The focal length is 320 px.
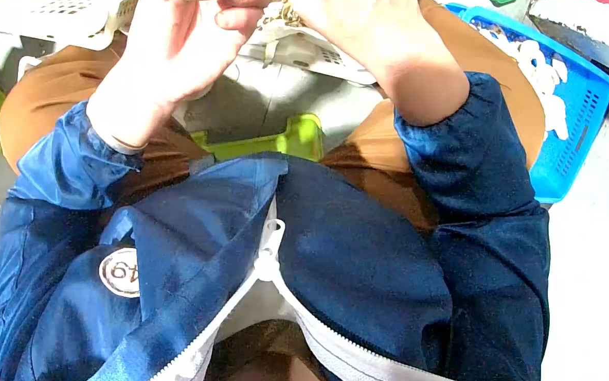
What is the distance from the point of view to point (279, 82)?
2.464 ft

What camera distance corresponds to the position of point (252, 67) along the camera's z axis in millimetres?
726

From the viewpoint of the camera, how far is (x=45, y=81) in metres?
0.262

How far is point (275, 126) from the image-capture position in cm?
82.7

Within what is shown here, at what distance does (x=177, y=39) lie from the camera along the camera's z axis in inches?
7.74

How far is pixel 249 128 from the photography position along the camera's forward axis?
827 millimetres

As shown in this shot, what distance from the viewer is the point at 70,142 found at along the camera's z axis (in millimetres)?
202

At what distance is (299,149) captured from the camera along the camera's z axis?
0.717 metres

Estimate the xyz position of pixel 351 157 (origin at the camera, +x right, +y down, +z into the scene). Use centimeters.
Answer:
(6.4, -4.4, 42.4)

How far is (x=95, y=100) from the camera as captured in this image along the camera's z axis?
0.210 meters
